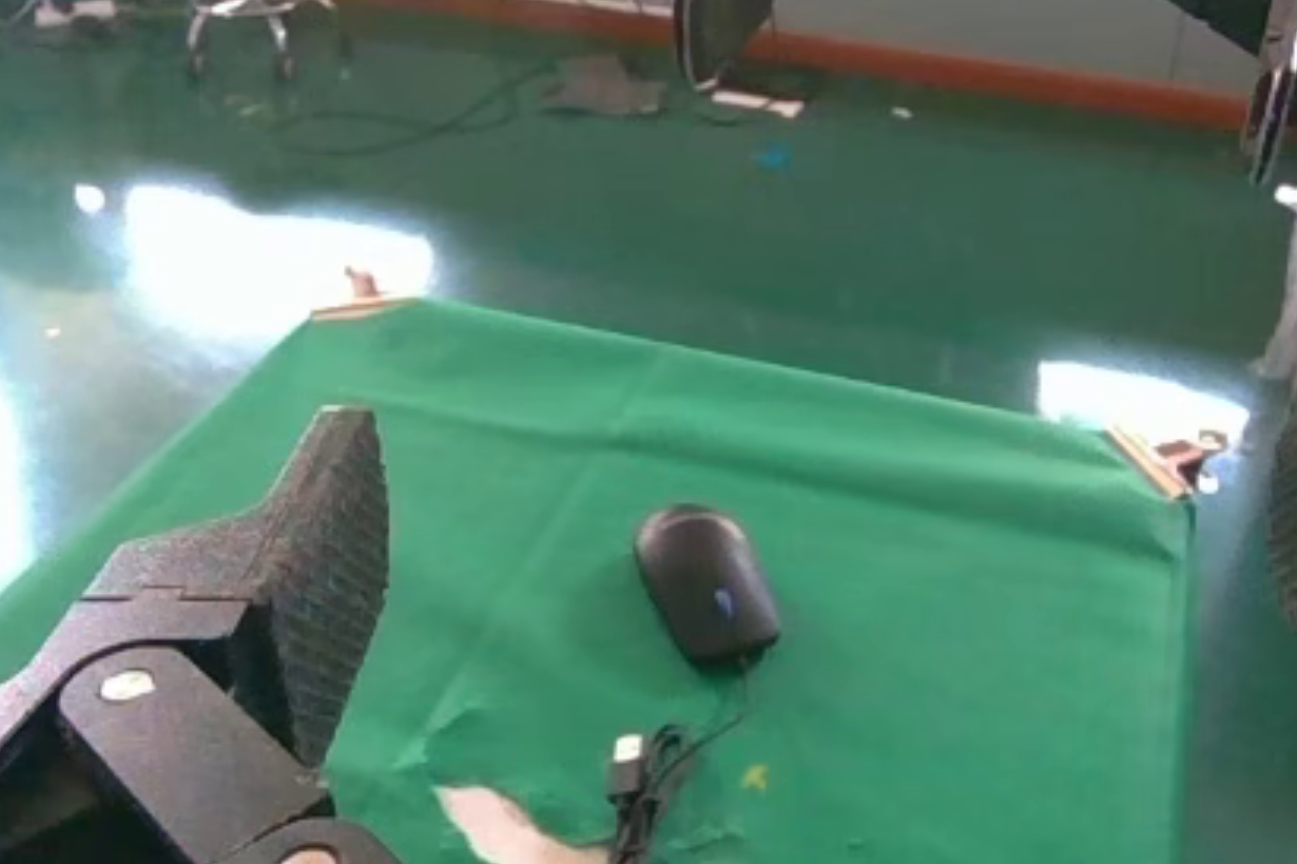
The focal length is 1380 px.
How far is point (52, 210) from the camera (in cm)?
299.0
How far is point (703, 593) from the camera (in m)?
0.707
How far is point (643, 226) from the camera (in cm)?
300.2
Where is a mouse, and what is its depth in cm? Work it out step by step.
Location: (707, 583)
Opposite edges: (674, 507), (742, 667)
Apparent span = √((742 - 674)² + (667 - 507)²) = 174 px
True span ≈ 9.3 cm
Depth = focal length · true span / apparent span = 1380 · 9.3 / 174 = 73.8 cm
